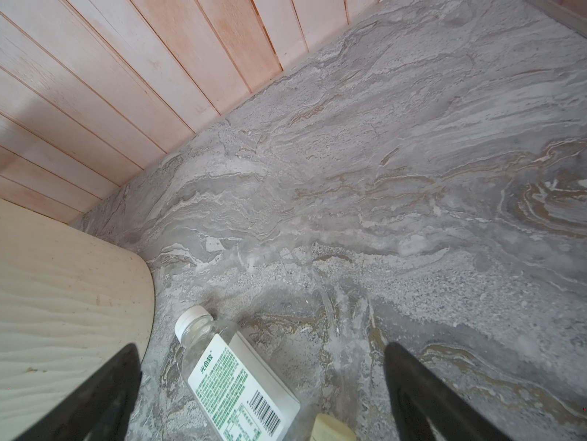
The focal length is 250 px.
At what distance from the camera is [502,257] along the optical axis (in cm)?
21.7

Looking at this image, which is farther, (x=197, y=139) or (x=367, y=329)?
(x=197, y=139)

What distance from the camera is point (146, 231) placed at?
15.44 inches

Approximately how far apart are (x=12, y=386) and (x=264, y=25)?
0.50 metres

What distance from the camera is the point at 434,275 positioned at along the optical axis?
228 mm

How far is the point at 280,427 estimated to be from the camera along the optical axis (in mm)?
188

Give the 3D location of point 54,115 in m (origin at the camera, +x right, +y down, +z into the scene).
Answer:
(-0.408, -0.169, 0.365)

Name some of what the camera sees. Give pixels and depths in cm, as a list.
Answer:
- white-labelled bottle (234, 384): 21.2 cm
- bin (40, 305): 19.9 cm

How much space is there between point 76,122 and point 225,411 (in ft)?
1.60

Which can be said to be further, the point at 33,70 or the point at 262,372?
the point at 33,70

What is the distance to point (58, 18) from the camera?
281mm

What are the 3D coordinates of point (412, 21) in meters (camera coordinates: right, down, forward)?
(0.148, -0.237, 0.333)

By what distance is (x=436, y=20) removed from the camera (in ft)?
1.05

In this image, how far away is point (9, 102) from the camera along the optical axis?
1.078ft

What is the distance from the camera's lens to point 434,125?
274 mm

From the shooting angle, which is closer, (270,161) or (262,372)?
(262,372)

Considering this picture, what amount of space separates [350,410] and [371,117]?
0.920 feet

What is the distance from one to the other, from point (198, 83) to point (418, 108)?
33.8 cm
